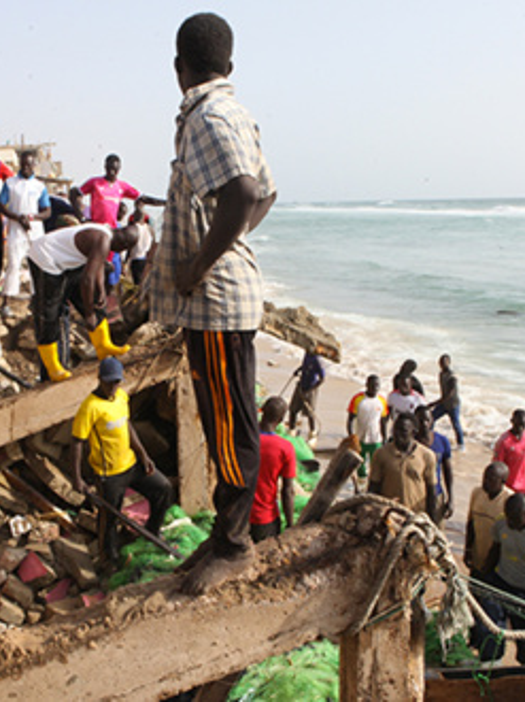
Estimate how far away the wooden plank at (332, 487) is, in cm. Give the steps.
Edges: (353, 436), (302, 527)
True size ~ 40.8 cm
Apparent size = sqrt((353 - 302)**2 + (527 - 436)**2) = 104 px
Focal length ~ 790 px
Distance = focal length * true size / apparent size = 790 * 40.8 / 104 = 309.9 cm
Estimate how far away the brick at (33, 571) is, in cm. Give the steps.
Edges: (21, 559), (49, 584)
True size ~ 30.2 cm
Apparent size = sqrt((49 - 21)**2 + (584 - 559)**2) = 38 px
Distance = focal length * true size / apparent size = 790 * 30.2 / 38 = 627.8 cm
